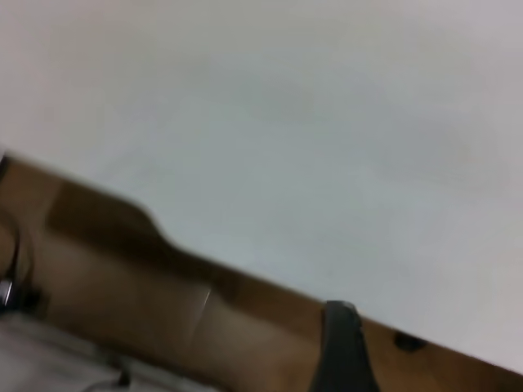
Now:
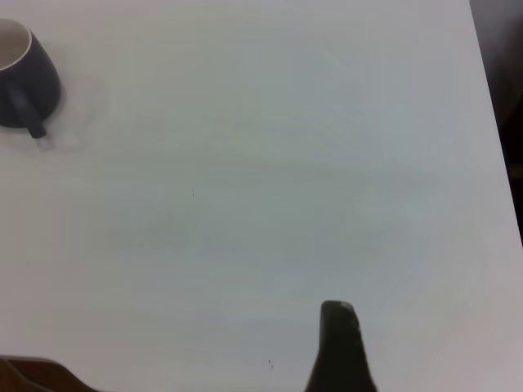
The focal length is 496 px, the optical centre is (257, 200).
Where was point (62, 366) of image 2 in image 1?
[151, 212]
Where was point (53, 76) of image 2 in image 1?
out of view
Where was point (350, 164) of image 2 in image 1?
[482, 91]
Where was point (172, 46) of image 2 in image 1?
out of view
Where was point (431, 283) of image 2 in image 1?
[521, 240]
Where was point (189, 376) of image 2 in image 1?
[259, 256]
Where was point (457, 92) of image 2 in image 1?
out of view
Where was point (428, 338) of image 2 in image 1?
[498, 291]
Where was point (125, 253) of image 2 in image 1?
[226, 124]
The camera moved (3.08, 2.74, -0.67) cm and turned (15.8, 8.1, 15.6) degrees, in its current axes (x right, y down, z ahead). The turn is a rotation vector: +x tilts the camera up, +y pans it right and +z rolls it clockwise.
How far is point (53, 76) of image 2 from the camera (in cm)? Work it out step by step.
In image 1: out of view, so can't triangulate
Depth by eye: about 56.6 cm
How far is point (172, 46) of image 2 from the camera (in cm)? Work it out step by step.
In image 1: out of view, so can't triangulate
Depth by eye: about 63.7 cm
